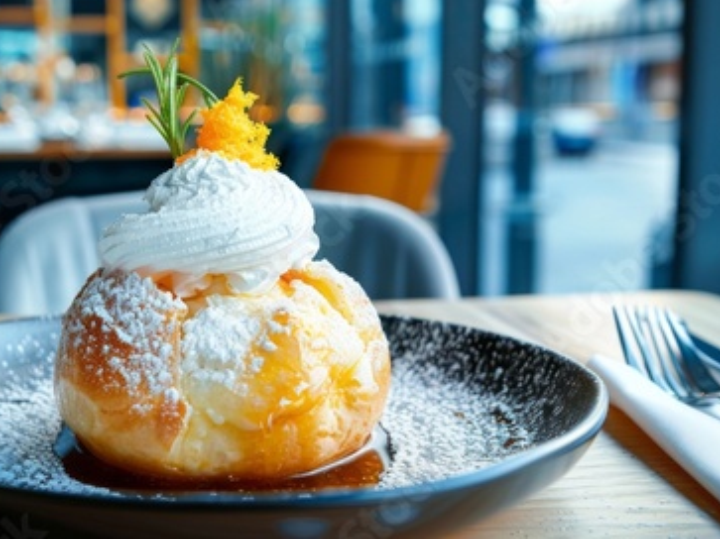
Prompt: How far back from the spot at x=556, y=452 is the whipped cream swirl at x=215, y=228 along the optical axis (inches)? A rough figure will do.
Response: 3

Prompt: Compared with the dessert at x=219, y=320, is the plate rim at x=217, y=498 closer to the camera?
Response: yes

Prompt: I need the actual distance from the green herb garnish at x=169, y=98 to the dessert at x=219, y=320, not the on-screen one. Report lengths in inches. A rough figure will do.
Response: 3

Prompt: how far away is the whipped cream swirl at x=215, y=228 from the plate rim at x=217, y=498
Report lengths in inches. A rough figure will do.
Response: 5

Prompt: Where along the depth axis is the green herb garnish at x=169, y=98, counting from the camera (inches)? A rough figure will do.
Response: 19

